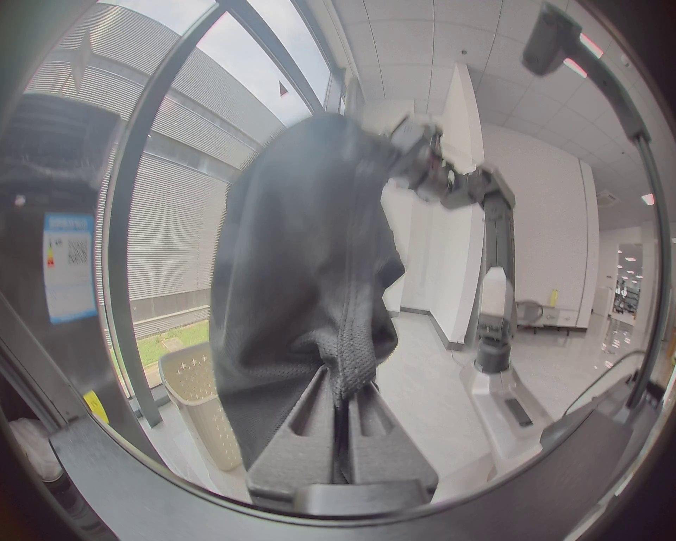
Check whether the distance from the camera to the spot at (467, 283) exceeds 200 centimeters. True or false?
false

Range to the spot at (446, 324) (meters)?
about 1.492 meters

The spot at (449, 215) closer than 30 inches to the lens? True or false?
false

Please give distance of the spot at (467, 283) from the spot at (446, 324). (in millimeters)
about 440 millimeters

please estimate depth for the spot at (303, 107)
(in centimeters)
about 122.5 centimeters

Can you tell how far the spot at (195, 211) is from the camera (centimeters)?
about 64.7 centimeters

